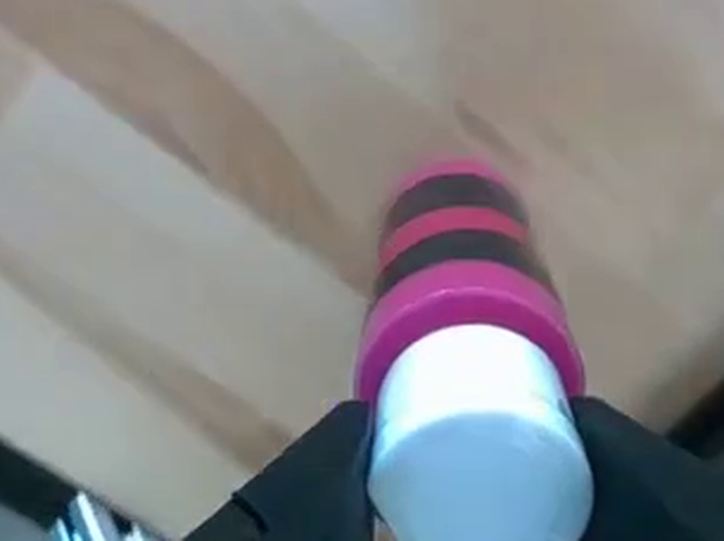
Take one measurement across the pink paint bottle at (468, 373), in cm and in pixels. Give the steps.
Actual size ≈ 3.1 cm
Edges: (356, 382), (581, 364)
Size in pixels = sqrt((581 - 356)^2 + (382 - 364)^2) = 226 px
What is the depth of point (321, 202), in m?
0.178
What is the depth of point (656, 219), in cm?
17.6
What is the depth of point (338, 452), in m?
0.087
